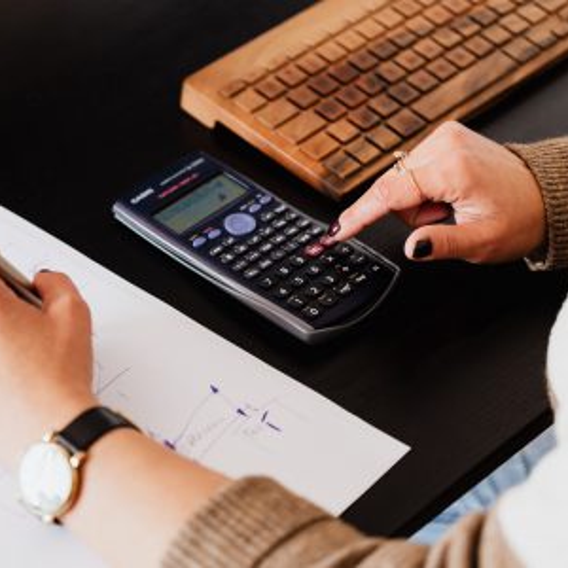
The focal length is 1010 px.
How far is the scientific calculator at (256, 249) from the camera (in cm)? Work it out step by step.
Edges: (151, 180), (368, 316)
Real size ≈ 18.1 cm
Size in pixels = √((368 − 151)² + (316 − 180)²) = 256 px
Depth = focal length × real size ÷ size in pixels = 1010 × 18.1 ÷ 256 = 71.4 cm
